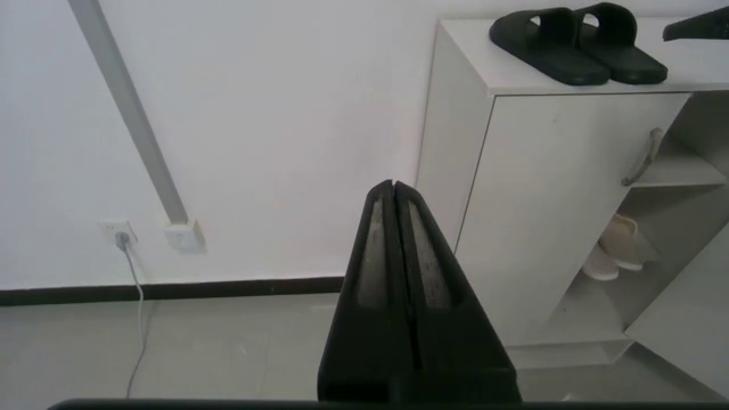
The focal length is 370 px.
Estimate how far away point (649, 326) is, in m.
0.913
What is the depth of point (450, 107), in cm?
63.8
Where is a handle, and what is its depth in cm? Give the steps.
Pixel: (656, 132)
Opposite edges: (628, 186), (662, 129)
Apparent size = sqrt((662 - 628)^2 + (186 - 129)^2) = 66 px
Physical size ≈ 9.7 cm
Depth = focal length * physical size / apparent size = 370 * 9.7 / 66 = 54.4 cm
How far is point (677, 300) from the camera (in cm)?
82.8
